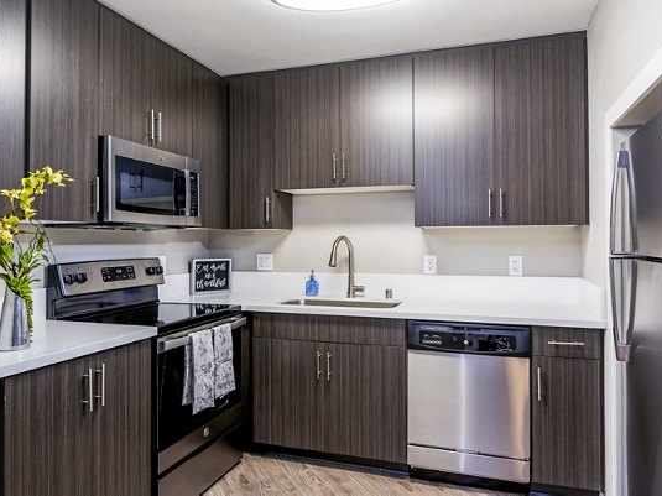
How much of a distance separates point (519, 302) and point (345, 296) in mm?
1036

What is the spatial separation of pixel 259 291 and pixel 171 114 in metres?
1.31

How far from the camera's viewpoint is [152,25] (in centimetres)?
250

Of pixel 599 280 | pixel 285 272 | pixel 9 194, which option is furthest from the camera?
pixel 285 272

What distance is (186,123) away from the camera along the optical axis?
283 cm

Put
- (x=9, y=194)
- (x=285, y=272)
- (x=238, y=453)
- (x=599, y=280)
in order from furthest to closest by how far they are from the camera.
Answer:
(x=285, y=272)
(x=238, y=453)
(x=599, y=280)
(x=9, y=194)

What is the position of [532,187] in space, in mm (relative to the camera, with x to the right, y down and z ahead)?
(1063, -319, 2703)

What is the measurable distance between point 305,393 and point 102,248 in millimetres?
1323

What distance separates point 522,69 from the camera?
272cm

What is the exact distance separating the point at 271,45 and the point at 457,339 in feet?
6.01

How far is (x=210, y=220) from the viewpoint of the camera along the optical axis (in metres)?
3.07

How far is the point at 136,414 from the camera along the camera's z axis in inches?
78.1

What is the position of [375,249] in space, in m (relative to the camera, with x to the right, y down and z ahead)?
(0.28, 0.01, 3.24)

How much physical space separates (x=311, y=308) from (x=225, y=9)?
4.97 ft

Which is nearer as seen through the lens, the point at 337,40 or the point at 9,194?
the point at 9,194

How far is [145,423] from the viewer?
6.70ft

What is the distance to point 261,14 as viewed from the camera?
238 centimetres

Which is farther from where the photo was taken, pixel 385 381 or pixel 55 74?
pixel 385 381

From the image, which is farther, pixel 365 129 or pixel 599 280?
pixel 365 129

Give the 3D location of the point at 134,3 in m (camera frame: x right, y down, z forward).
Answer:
(-0.88, -1.09, 2.27)

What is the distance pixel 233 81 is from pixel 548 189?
201 centimetres

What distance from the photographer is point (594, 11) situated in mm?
2399

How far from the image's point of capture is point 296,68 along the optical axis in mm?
3109
